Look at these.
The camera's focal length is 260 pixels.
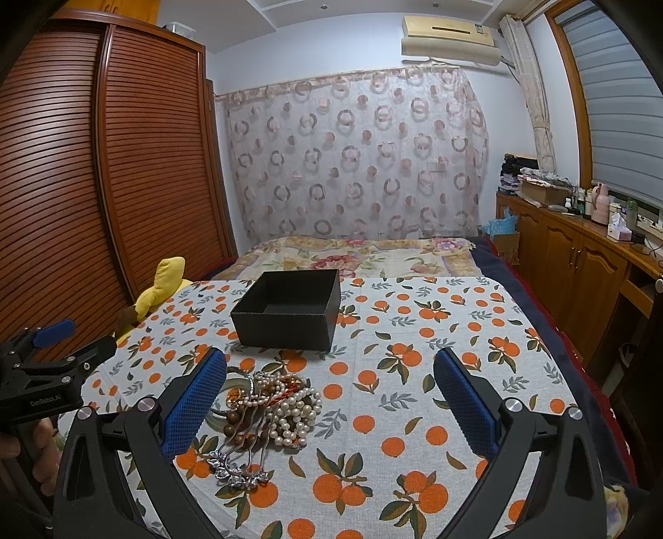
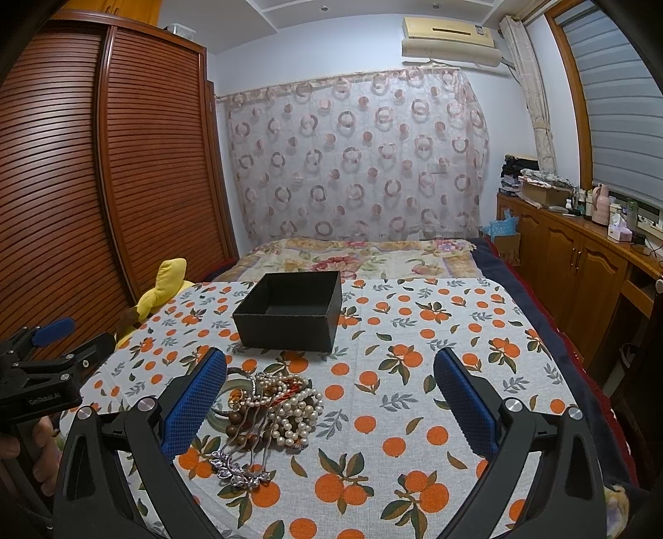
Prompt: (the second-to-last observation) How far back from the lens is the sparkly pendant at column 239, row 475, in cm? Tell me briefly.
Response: Roughly 16.5 cm.

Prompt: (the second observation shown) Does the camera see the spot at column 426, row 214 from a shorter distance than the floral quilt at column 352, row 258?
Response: No.

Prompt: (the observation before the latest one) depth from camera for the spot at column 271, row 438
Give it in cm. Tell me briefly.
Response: About 20.5 cm from the camera.

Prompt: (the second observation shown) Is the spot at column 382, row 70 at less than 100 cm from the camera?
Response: No.

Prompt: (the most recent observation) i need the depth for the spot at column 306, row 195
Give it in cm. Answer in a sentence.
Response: It's roughly 218.2 cm from the lens.

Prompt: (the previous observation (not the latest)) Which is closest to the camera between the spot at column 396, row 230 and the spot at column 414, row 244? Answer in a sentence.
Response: The spot at column 414, row 244 is closer to the camera.

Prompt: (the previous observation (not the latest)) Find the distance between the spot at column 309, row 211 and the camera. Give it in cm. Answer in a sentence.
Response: The spot at column 309, row 211 sits about 224.0 cm away.

